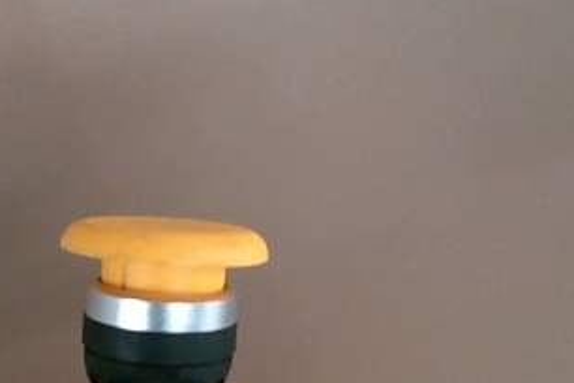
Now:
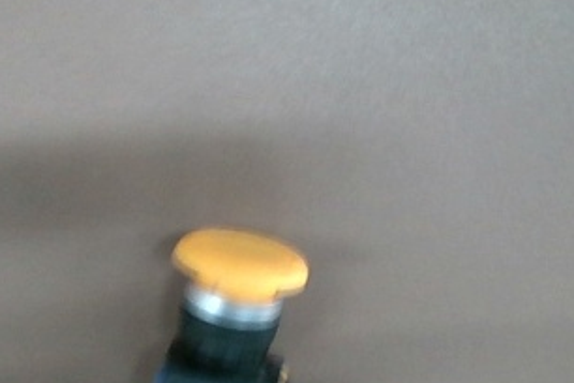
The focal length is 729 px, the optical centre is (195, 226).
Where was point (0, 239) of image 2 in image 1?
[384, 144]
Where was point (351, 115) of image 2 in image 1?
[573, 31]
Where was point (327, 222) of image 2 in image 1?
[565, 94]
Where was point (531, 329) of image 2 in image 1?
out of view
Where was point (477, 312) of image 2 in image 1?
out of view
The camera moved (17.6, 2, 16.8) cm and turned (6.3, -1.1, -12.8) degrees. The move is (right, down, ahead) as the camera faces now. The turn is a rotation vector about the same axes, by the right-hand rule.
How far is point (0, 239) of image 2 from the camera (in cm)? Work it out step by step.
In image 1: (384, 144)
Lens distortion: small
With the camera's turn undone = (384, 144) rotated by (-6.3, 1.1, 12.8) degrees = (403, 269)
Shift in x = 403 − 0 = 403 px
Pixels from centre = 403 − 195 = 208 px
Depth = (focal length × move right − pixels from centre × move ahead) / shift = (729 × 17.6 − 208 × 16.8) / 403 = (12830.4 − 3494.4) / 403 = 9336 / 403 = 23.2 cm
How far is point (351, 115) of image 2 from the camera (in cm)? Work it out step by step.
In image 1: (573, 31)
Lens distortion: small
With the camera's turn undone = (573, 31) rotated by (-6.3, 1.1, 12.8) degrees = (609, 201)
Shift in x = 609 − 351 = 258 px
Pixels from centre = 609 − 195 = 414 px
Depth = (focal length × move right − pixels from centre × move ahead) / shift = (729 × 17.6 − 414 × 16.8) / 258 = (12830.4 − 6955.2) / 258 = 5875.2 / 258 = 22.8 cm
